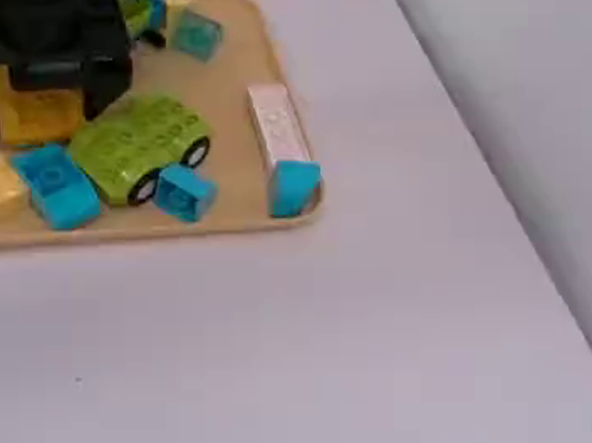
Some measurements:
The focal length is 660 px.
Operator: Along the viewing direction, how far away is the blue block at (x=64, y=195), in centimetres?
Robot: 40.6 cm
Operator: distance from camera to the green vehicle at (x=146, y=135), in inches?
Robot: 17.8 in
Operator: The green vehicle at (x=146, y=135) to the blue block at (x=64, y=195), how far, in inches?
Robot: 2.9 in
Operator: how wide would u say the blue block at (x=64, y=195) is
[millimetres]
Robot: 34 mm
